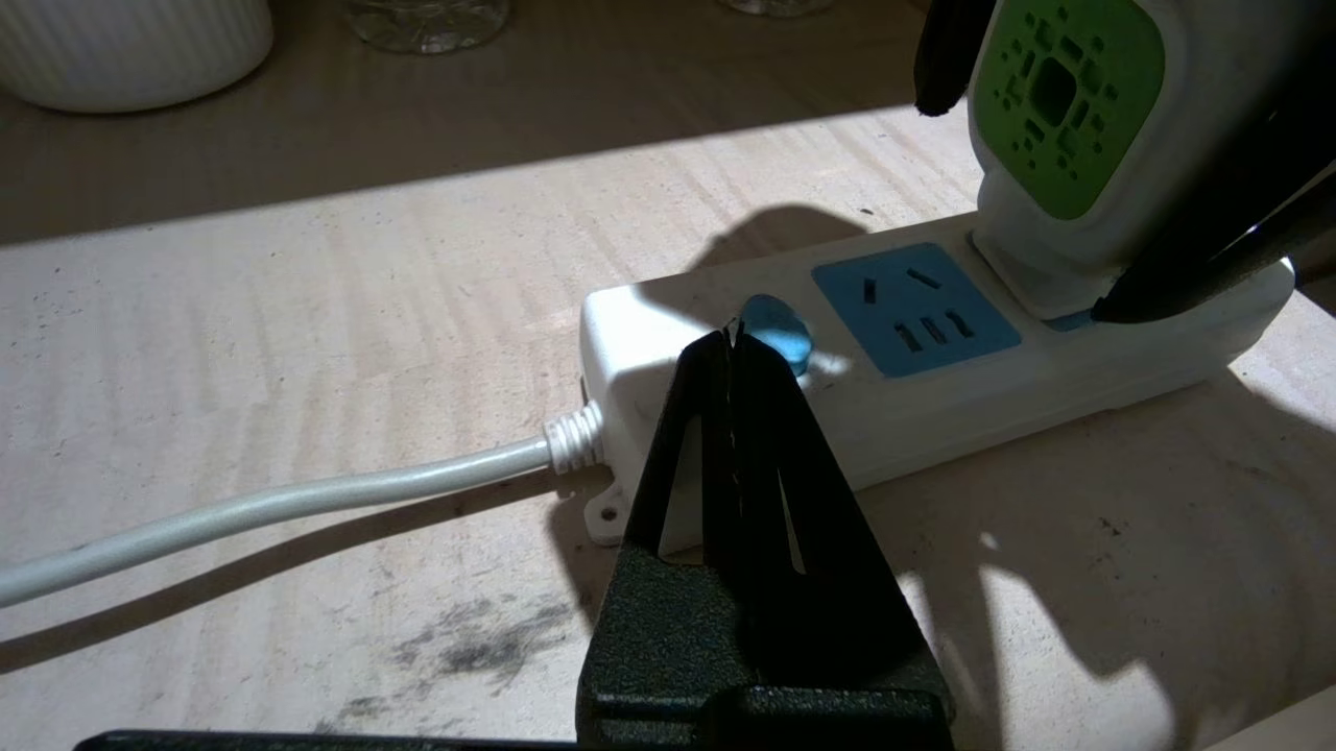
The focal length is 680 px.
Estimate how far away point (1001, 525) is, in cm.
14.3
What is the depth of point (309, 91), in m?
0.222
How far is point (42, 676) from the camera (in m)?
0.115
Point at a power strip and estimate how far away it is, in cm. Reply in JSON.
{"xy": [939, 377], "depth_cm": 12.4}
